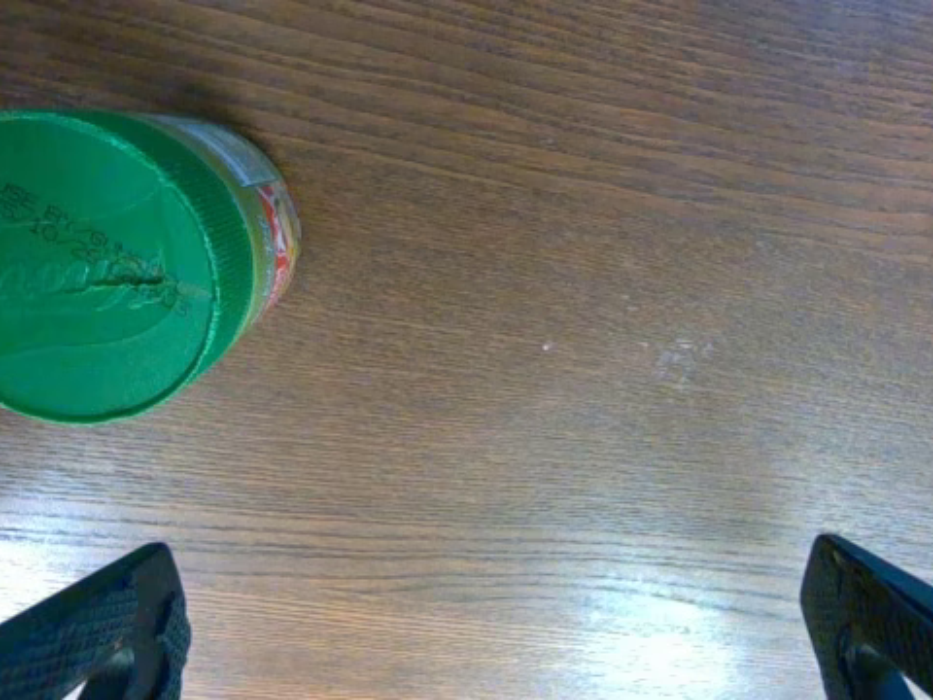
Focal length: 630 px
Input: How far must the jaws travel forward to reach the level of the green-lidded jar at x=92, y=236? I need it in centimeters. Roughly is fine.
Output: 5cm ahead.
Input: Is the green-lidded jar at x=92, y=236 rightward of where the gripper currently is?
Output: no
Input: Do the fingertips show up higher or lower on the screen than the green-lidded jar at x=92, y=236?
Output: In the photo, the fingertips appear lower than the green-lidded jar at x=92, y=236.
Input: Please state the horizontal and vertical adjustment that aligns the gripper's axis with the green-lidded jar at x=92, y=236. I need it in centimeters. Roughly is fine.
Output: Shift 8cm left and 4cm up.
